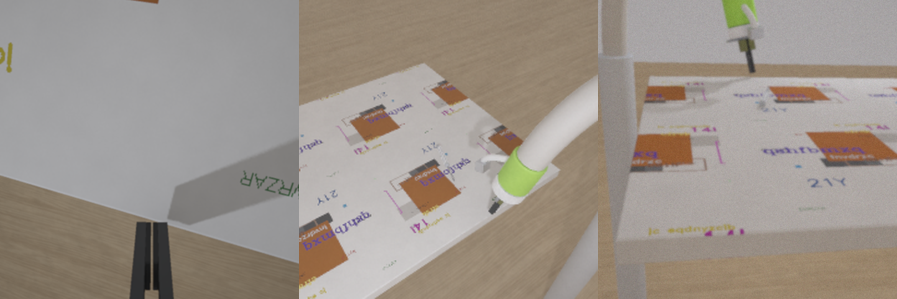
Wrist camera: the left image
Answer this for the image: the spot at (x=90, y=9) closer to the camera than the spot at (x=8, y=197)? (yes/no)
yes
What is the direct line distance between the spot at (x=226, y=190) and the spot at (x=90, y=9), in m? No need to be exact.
0.09
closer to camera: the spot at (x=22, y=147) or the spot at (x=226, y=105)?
spot at (x=226, y=105)
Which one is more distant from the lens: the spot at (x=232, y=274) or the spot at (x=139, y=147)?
spot at (x=232, y=274)
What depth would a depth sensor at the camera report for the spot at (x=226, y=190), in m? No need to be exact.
0.10
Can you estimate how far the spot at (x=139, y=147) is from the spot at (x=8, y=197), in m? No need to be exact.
1.25
